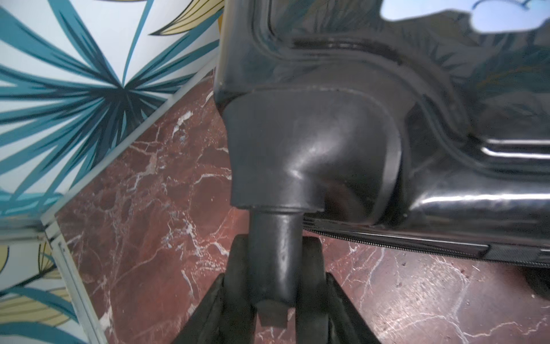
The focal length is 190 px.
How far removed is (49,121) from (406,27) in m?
0.45

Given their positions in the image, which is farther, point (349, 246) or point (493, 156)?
point (349, 246)

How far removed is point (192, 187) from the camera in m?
0.33

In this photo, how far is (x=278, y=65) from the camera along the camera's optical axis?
2.89 inches

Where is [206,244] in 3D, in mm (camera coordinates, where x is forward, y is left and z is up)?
(304, 106, -108)

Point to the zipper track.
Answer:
[387, 242]

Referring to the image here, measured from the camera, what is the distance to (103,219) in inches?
13.39

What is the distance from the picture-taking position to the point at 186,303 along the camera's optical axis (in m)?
0.29

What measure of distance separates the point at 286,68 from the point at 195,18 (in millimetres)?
361

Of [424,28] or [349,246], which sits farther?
[349,246]

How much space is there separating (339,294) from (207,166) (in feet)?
0.99

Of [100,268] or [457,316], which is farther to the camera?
[100,268]

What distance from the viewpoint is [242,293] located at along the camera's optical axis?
73 millimetres

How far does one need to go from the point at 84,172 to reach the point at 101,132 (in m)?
0.10

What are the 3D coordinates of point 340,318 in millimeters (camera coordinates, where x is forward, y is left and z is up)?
(61, -21, -44)

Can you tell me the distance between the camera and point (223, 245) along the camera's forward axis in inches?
11.80

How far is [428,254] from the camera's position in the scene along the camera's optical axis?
0.842ft

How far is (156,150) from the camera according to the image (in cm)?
35.3

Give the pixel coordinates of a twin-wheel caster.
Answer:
[273, 253]
